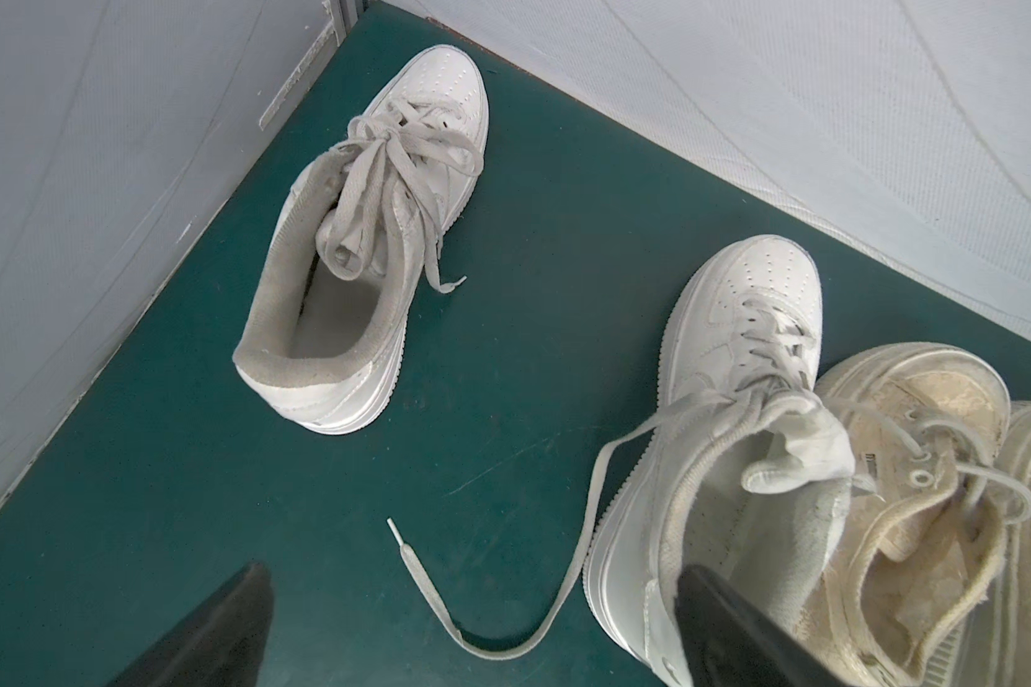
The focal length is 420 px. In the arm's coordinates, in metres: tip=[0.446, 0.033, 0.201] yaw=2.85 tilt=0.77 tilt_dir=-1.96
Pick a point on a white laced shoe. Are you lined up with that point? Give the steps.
White laced shoe: at (768, 503)
Going straight down, the gripper lands at: (450, 530)
Offset right in the image ≈ 0.163 m
Offset up in the image ≈ 0.017 m
Image right, in the arm's axes = (cos(yaw), sin(yaw)) = (cos(2.85), sin(2.85)) = (-0.958, 0.287)
Image up, in the arm's axes = (-sin(yaw), cos(yaw)) = (-0.287, -0.958)
Move = offset right · image right + offset up · image up = 0.163 · (-0.958, 0.287) + 0.017 · (-0.287, -0.958) = (-0.161, 0.030) m
New position = tip + move = (0.446, 0.033) + (-0.161, 0.030) = (0.285, 0.063) m
Distance to move = √((-0.161)² + 0.030²) = 0.164 m
Lined up (within 0.02 m)? 0.164 ≥ 0.02, so no
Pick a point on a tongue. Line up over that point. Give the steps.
Tongue: at (810, 454)
Going straight down, the gripper lands at: (450, 530)
Offset right in the image ≈ 0.152 m
Offset up in the image ≈ 0.036 m
Image right, in the arm's axes = (cos(yaw), sin(yaw)) = (cos(2.85), sin(2.85)) = (-0.958, 0.287)
Image up, in the arm's axes = (-sin(yaw), cos(yaw)) = (-0.287, -0.958)
Move = offset right · image right + offset up · image up = 0.152 · (-0.958, 0.287) + 0.036 · (-0.287, -0.958) = (-0.156, 0.009) m
New position = tip + move = (0.446, 0.033) + (-0.156, 0.009) = (0.290, 0.042) m
Distance to move = √((-0.156)² + 0.009²) = 0.156 m
Already lined up (within 0.02 m)? 0.156 ≥ 0.02, so no
